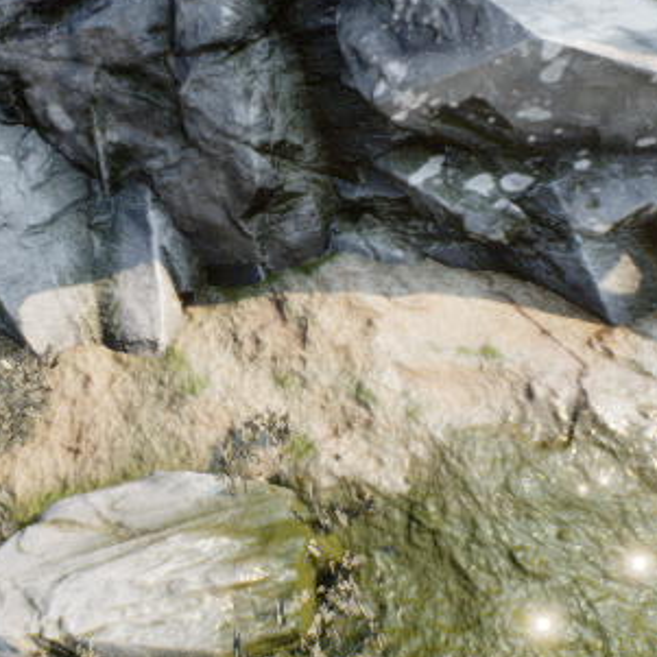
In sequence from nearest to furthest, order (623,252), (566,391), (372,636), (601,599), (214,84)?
(372,636), (601,599), (214,84), (566,391), (623,252)

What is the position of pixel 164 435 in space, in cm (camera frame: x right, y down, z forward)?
(-207, 130, 869)

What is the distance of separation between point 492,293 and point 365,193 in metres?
2.25

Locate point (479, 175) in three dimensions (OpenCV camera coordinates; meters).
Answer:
(2.06, -2.19, 9.98)

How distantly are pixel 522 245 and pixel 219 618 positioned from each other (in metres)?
6.27

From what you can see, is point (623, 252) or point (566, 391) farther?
point (623, 252)

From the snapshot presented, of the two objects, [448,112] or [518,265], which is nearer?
[448,112]

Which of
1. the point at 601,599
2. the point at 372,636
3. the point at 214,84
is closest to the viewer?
the point at 372,636

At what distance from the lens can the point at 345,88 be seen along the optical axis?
9247mm

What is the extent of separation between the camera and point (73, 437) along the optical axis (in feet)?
28.8

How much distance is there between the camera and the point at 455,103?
29.4ft

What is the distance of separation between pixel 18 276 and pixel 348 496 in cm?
523

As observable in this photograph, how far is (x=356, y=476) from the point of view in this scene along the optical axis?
8.28m

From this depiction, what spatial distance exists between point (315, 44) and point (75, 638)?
7418 millimetres

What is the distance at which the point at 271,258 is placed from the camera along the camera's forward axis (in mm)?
9888

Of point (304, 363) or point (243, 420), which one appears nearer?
point (243, 420)

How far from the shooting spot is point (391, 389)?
9.00m

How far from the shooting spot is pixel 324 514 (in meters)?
7.79

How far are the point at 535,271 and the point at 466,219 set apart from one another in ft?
4.04

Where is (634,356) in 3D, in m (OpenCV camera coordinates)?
(3.77, 0.28, 9.52)

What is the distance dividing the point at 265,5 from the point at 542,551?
23.0ft

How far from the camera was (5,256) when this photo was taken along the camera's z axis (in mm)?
9086

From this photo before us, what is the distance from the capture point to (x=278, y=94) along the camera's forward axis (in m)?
8.90
